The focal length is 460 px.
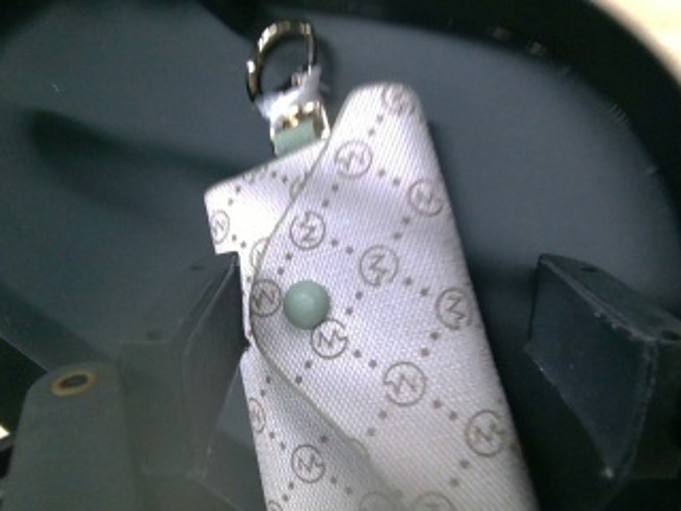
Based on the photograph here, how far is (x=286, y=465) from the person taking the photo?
92 mm

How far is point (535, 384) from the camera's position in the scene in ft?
0.303

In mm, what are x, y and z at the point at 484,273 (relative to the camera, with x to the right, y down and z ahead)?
(35, 4, 113)

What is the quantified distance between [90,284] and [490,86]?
14.7 cm

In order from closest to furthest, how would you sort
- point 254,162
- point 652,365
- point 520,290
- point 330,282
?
point 652,365 < point 330,282 < point 520,290 < point 254,162

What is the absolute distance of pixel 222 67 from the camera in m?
0.151

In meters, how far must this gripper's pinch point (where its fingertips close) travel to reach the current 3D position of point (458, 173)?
0.034

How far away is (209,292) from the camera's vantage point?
80 mm

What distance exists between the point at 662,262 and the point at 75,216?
18.4 centimetres

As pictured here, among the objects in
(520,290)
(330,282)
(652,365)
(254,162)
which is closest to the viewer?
(652,365)

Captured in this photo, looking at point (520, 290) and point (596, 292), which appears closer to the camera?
point (596, 292)

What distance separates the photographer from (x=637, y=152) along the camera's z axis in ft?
0.334

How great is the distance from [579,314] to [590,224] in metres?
0.037

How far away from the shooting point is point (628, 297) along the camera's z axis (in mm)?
74

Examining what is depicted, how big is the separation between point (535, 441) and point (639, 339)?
44mm

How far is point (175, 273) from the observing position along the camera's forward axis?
5.94 inches

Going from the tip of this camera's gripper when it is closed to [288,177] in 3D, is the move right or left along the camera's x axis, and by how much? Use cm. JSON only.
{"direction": "left", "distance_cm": 2.1}

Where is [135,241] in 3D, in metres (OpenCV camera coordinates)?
(-0.070, -0.005, 0.159)

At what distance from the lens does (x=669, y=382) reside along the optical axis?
0.062m

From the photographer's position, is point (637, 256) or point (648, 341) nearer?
point (648, 341)

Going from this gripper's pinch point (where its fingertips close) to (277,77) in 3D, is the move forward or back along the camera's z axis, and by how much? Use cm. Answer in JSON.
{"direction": "forward", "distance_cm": 2.9}

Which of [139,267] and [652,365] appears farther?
[139,267]

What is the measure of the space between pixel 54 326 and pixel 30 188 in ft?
0.187

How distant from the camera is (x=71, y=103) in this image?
7.01 inches

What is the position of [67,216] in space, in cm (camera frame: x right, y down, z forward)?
(-10.2, -1.5, 17.4)

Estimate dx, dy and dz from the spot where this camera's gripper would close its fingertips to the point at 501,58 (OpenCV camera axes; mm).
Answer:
(30, -56, 3)

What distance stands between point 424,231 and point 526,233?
0.036 metres
